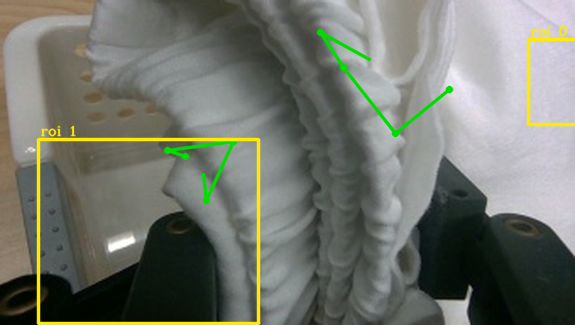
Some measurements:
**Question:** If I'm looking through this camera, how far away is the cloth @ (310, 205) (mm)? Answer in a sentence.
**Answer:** The distance between the lens and the cloth @ (310, 205) is 77 millimeters.

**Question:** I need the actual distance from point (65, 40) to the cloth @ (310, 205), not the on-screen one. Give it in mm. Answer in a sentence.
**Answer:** The estimated distance from the cloth @ (310, 205) to point (65, 40) is 138 millimeters.

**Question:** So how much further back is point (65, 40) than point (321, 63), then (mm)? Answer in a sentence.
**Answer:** Compared with point (321, 63), point (65, 40) is farther from the lens by 91 millimeters.

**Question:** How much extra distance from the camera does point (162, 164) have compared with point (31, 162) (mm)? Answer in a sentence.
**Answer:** The additional distance from the camera to point (162, 164), beyond point (31, 162), is 100 millimeters.

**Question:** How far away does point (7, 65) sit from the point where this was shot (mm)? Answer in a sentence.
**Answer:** In camera coordinates, point (7, 65) has a depth of 134 millimeters.

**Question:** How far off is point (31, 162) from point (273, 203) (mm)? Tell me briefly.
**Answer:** Straight-line distance, point (273, 203) to point (31, 162): 92 millimeters.

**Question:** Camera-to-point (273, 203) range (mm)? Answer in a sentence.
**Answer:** The scene depth at point (273, 203) is 74 millimeters.

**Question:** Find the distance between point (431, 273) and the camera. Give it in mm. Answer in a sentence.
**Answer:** Relative to the camera, point (431, 273) sits at a depth of 75 millimeters.

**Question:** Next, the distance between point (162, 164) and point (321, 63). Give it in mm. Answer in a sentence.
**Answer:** The direct distance between point (162, 164) and point (321, 63) works out to 177 millimeters.

